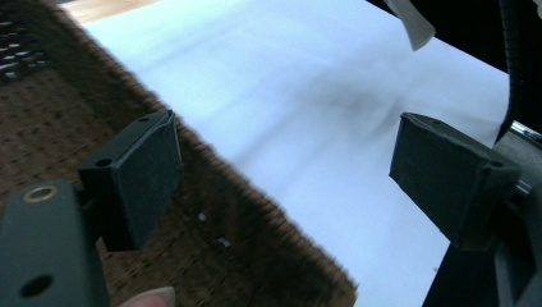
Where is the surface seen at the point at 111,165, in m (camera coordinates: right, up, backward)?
(-0.037, -0.003, -0.065)

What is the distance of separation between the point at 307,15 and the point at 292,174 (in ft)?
1.091

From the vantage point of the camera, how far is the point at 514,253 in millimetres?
63

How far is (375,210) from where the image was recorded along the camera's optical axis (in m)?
0.280

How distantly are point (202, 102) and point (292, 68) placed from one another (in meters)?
0.142

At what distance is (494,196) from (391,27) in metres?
0.541

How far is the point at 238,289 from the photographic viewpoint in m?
0.214

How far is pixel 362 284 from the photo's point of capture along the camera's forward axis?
23.4 centimetres

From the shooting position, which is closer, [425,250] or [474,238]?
[474,238]

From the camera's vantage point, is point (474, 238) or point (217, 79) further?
point (217, 79)

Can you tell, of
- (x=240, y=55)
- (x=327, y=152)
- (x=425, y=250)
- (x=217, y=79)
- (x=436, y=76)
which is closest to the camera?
(x=425, y=250)

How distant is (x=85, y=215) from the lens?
0.207 feet

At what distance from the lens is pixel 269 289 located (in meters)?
0.205

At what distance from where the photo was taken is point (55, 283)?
0.147ft

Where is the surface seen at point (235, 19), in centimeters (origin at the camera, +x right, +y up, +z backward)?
(-5.6, 21.2, -43.7)

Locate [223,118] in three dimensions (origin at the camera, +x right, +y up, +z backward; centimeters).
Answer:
(-5.5, 4.0, -31.5)

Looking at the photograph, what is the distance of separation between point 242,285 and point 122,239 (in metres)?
0.164

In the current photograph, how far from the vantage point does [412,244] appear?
0.866 feet

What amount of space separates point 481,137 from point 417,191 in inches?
14.61

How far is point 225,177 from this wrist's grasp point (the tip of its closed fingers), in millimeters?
46

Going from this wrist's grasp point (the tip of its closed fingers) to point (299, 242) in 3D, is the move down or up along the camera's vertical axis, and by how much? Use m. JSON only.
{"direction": "down", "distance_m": 0.045}

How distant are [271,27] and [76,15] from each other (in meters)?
0.289

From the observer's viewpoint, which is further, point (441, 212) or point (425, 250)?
point (425, 250)

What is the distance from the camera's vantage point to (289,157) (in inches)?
11.79

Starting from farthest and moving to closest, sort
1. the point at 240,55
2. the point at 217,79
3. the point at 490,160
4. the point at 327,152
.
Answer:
the point at 240,55
the point at 217,79
the point at 327,152
the point at 490,160

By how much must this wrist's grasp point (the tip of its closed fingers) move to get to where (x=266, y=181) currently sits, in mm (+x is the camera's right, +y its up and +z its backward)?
(-9, -32, -171)

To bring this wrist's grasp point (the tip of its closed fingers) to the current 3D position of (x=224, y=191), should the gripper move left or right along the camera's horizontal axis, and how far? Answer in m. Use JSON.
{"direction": "left", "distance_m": 0.031}
